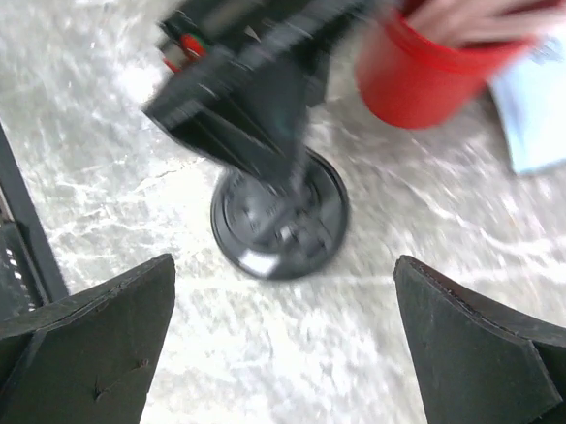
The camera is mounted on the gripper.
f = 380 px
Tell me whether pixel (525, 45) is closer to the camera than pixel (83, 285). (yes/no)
Yes.
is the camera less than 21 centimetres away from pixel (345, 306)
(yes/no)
No.
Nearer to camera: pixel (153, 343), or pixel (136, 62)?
Pixel (153, 343).
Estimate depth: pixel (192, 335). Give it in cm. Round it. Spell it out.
Thirty-six centimetres.
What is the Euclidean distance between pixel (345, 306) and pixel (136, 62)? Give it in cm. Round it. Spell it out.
Thirty-one centimetres.
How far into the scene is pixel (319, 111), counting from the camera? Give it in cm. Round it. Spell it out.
Thirty-six centimetres.
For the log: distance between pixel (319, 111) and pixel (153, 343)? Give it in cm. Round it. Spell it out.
Twenty-eight centimetres.
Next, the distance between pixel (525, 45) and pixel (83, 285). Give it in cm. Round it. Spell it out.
Forty-one centimetres.
